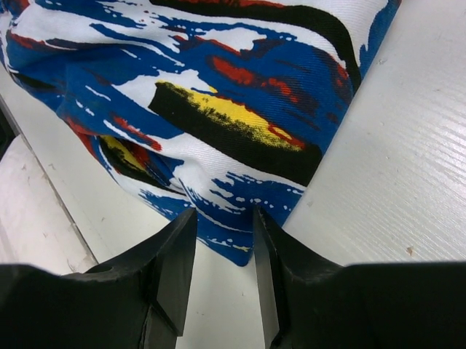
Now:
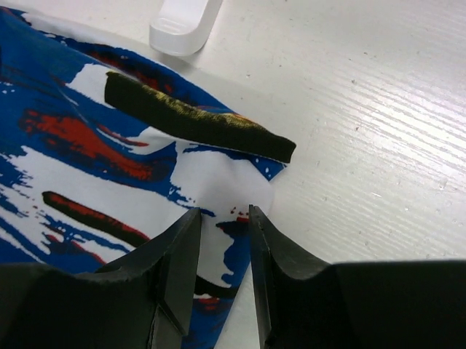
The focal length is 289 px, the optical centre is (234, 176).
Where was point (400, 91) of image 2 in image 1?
out of view
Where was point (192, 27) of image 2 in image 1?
out of view
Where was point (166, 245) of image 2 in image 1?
on the gripper
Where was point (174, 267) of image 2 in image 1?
on the gripper
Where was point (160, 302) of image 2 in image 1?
on the gripper
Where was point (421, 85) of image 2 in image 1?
out of view
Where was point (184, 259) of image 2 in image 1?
on the gripper
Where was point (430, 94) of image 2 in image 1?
out of view
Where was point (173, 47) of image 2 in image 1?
out of view
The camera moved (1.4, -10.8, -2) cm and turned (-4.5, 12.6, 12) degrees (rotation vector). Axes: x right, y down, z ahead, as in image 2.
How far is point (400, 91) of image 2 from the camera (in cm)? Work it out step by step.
Same point in image 1: out of view, so can't triangulate
Depth: about 15.7 cm
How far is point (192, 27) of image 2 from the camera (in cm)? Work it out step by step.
Same point in image 1: out of view, so can't triangulate
Depth: about 17.8 cm
